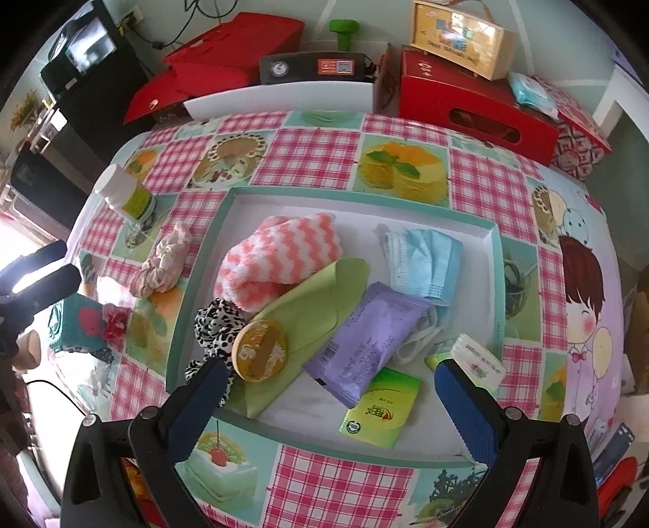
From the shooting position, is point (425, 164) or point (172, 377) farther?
point (425, 164)

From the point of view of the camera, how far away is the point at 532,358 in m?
0.185

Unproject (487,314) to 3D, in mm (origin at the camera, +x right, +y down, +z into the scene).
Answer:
(152, 27, 203)

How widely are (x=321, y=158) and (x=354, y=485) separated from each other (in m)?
0.364

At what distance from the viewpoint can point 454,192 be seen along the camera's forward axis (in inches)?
10.03

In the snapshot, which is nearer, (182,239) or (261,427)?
(261,427)

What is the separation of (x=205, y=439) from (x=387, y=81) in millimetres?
628

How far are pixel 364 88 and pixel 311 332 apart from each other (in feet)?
1.235

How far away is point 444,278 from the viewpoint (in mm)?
187

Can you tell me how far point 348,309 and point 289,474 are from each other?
0.547ft

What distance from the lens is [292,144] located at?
30.2 cm

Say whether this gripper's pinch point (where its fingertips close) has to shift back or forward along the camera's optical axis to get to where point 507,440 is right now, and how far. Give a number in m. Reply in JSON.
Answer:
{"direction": "back", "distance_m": 0.080}

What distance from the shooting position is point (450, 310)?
19.6 centimetres

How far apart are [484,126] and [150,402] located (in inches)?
25.85

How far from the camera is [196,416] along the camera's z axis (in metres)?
0.074

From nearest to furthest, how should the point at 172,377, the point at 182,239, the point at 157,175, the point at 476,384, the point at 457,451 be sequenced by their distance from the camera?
1. the point at 476,384
2. the point at 457,451
3. the point at 172,377
4. the point at 182,239
5. the point at 157,175

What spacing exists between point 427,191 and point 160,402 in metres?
0.394

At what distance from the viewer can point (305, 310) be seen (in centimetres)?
20.5

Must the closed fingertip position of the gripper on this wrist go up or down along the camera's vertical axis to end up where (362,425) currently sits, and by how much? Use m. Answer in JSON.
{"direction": "down", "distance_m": 0.070}

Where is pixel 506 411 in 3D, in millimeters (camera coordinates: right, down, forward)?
(61, 43, 62)

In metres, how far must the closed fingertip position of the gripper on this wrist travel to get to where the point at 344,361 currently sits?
0.060

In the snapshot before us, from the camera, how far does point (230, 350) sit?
0.181 m

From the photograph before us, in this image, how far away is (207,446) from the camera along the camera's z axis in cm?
19.5

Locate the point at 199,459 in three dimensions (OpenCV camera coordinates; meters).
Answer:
(-0.136, 0.181, 0.189)

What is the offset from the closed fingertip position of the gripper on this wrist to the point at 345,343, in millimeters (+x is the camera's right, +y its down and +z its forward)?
(12, 8, 61)

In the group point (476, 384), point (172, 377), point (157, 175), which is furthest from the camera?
point (157, 175)

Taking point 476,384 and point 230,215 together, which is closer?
point 476,384
